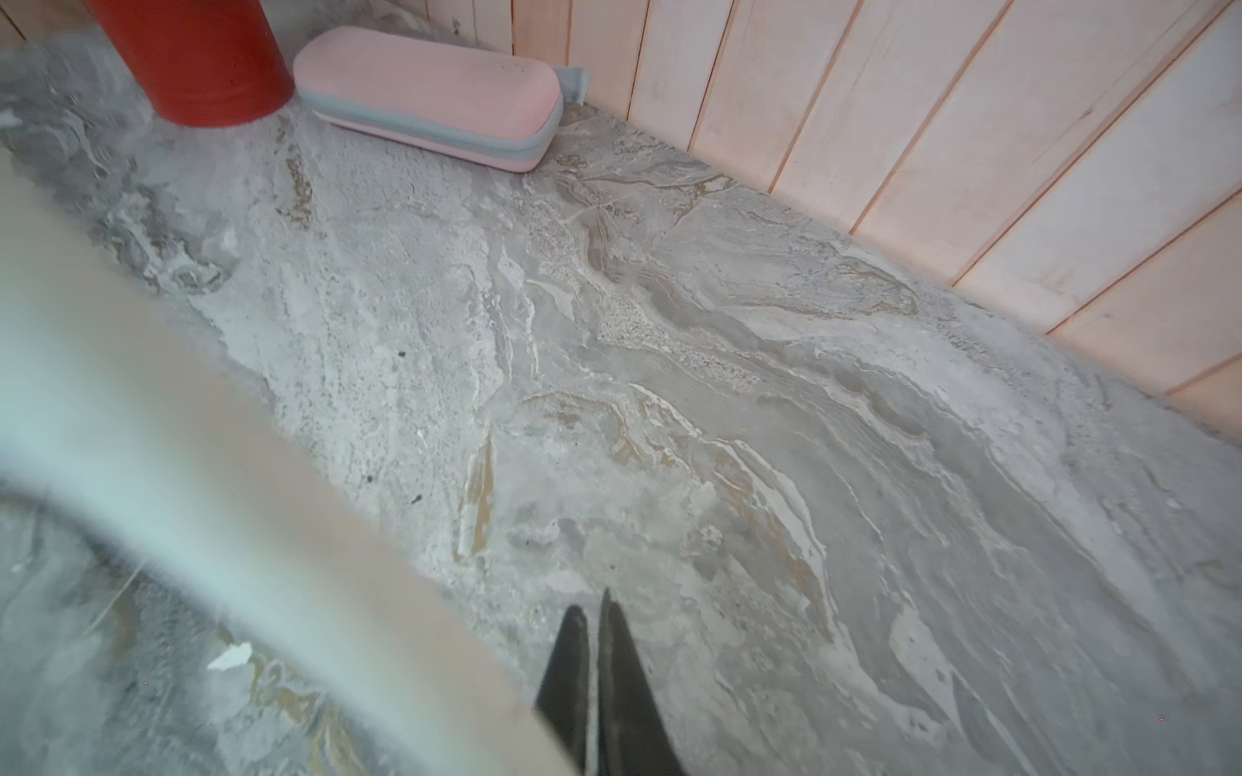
the pink case physical width	71 millimetres
the pink case major axis length	173 millimetres
sensor-to-pink case distance	276 millimetres
